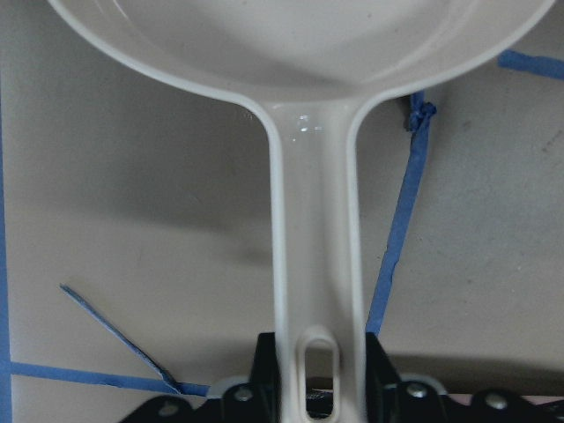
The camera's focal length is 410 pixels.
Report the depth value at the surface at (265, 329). Somewhere near 26.3 centimetres.
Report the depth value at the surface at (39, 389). Somewhere near 27.1 centimetres.
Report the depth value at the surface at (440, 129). Somewhere near 23.1 centimetres.
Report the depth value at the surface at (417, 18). Somewhere near 18.1 centimetres.
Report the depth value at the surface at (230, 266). Somewhere near 25.0 centimetres.
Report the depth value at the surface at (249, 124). Somewhere near 22.7 centimetres.
